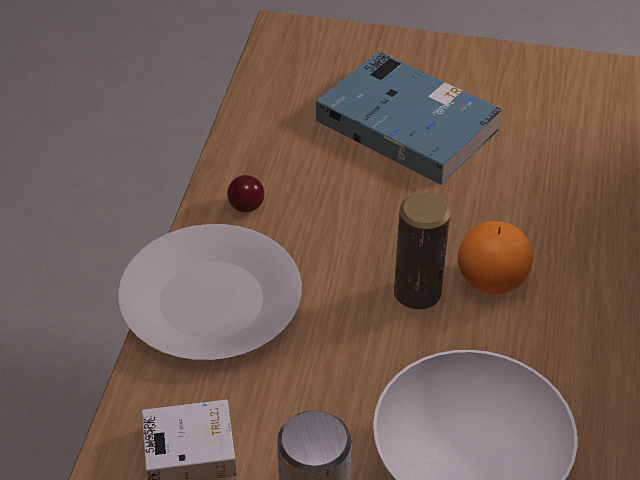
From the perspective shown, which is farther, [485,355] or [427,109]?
[427,109]

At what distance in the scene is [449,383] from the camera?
49.38 inches

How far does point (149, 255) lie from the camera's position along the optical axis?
1.397 metres

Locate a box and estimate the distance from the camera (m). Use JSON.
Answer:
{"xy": [189, 442], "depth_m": 1.205}

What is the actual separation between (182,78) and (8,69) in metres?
0.375

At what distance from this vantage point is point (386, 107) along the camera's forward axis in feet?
5.118

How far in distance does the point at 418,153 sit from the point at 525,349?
0.300 meters

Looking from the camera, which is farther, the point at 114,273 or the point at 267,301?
the point at 114,273

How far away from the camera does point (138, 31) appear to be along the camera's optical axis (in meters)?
2.743

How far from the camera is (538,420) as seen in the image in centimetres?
122.7

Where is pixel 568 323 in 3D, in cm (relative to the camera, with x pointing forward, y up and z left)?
(135.4, -9.1, -27.2)

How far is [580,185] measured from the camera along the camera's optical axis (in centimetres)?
150.9

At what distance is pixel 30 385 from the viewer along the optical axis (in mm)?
2053

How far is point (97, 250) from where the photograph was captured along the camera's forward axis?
2.271 m

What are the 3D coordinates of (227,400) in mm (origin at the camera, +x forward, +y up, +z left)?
(1241, -161, 93)

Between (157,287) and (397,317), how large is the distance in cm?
26.9

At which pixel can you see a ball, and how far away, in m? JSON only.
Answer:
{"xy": [245, 193], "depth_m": 1.441}

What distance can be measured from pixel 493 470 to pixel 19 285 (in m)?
1.229

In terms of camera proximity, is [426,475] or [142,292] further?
[142,292]
